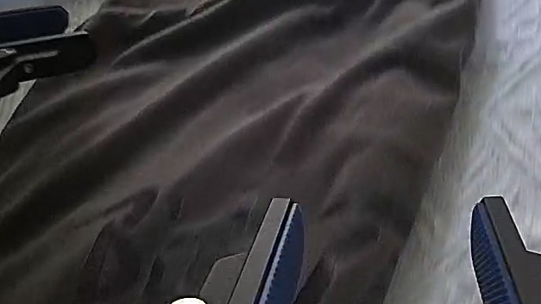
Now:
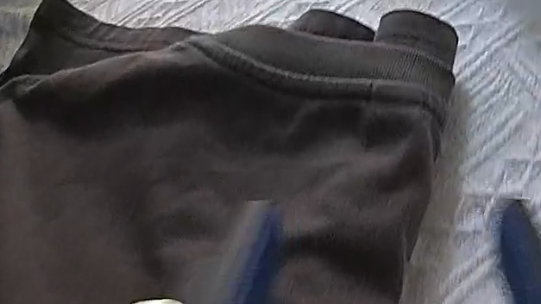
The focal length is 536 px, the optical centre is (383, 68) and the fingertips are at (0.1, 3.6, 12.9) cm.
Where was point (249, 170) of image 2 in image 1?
[341, 42]
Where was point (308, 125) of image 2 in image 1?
[385, 4]
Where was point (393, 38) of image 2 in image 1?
out of view
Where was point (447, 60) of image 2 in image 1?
out of view
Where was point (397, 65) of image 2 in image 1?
out of view
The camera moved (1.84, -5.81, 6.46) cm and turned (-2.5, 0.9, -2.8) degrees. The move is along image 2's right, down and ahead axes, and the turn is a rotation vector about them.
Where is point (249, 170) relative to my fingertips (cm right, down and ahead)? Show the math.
Match in image 1: (341, 42)
Lens distortion: small
With the camera's turn undone = (341, 42) rotated by (2.5, -0.9, 2.8) degrees = (334, 16)
Parallax in y = 16 − 170 = -154 px
Pixels from centre = 16 − 68 = -52 px
Depth = (focal length × move down − pixels from centre × move ahead) / parallax = (536 × (-5.81) − (-52) × 6.46) / (-154) = (-3114.16 − (-335.92)) / (-154) = -2778.24 / (-154) = 18.0 cm
Right of the camera ≈ -4.7 cm
Down from the camera ≈ 3.6 cm
From the fingertips = (right, down, depth) − fingertips = (-4.7, 3.6, 18.0) − (0.1, 3.6, 12.9) = (-4.8, 0.0, 5.1) cm
Between the fingers? no
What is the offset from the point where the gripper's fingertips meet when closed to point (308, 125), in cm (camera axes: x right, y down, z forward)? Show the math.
Match in image 1: (385, 4)
Lens distortion: small
With the camera's turn undone = (385, 4) rotated by (2.5, -0.9, 2.8) degrees = (380, -20)
Parallax in y = -20 − 125 = -145 px
Pixels from centre = -20 − 68 = -88 px
Depth = (focal length × move down − pixels from centre × move ahead) / parallax = (536 × (-5.81) − (-88) × 6.46) / (-145) = (-3114.16 − (-568.48)) / (-145) = -2545.68 / (-145) = 17.6 cm
Right of the camera = (x − centre x) × depth / focal length = (308 − 383) × 17.6 / 536 = -2.5 cm
Down from the camera = (y − centre y) × depth / focal length = (125 − 68) × 17.6 / 536 = 1.9 cm
From the fingertips = (right, down, depth) − fingertips = (-2.5, 1.9, 17.6) − (0.1, 3.6, 12.9) = (-2.6, -1.7, 4.7) cm
Between the fingers? no
